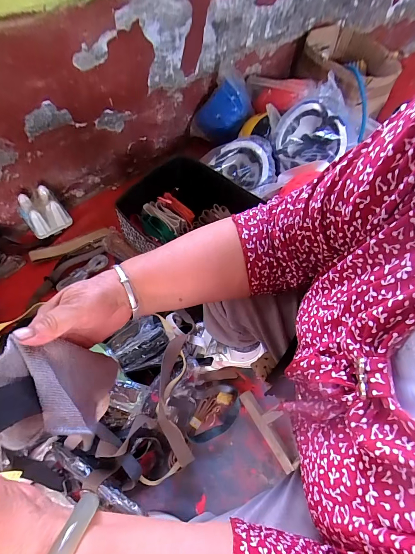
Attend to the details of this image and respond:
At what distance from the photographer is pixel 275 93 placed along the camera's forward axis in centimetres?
117.0

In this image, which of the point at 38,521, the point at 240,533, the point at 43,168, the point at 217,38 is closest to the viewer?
the point at 38,521

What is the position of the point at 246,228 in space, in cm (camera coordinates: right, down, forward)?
(4.5, -5.3, 35.3)

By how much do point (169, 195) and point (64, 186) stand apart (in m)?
0.369

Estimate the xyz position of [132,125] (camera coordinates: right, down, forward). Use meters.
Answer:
(-0.257, -0.507, 1.080)

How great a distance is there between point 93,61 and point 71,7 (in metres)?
0.116

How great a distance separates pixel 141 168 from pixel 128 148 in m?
0.103

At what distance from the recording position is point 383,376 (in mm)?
199

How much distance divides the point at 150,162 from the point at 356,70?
2.829 feet

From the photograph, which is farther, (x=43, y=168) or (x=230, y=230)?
(x=43, y=168)

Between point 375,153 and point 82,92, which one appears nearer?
point 375,153

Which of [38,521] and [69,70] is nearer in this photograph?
[38,521]

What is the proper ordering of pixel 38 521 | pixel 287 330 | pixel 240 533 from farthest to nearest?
pixel 287 330 > pixel 240 533 > pixel 38 521

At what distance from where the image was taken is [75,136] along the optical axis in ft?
3.175

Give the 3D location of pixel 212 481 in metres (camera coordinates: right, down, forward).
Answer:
(0.012, 0.485, 0.653)

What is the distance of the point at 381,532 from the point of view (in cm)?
17.7

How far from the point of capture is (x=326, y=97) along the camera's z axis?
100.4 cm

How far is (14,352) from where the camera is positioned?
0.238 m

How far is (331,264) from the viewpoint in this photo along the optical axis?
0.302 m

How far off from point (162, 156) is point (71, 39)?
1.543 feet

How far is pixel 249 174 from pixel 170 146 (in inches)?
14.21

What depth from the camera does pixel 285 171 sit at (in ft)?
3.507

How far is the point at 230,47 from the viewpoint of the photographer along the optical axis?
1.110 metres
